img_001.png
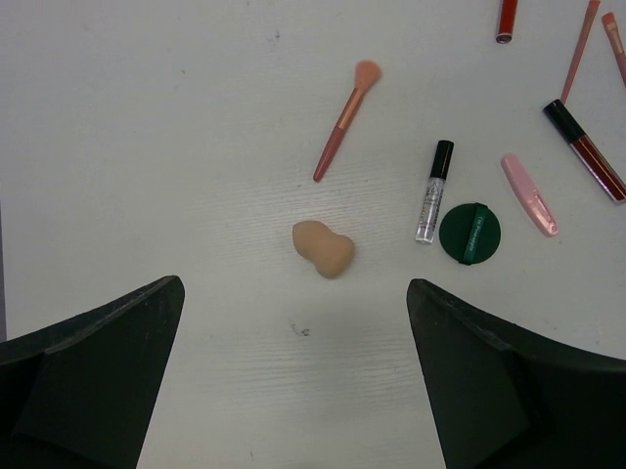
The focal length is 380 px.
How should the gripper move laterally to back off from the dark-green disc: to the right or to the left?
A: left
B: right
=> A: left
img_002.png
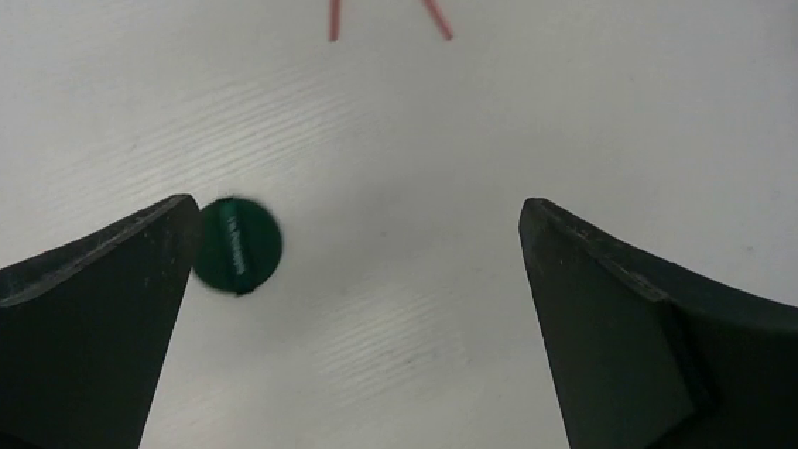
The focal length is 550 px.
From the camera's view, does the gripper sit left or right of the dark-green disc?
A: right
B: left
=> A: right
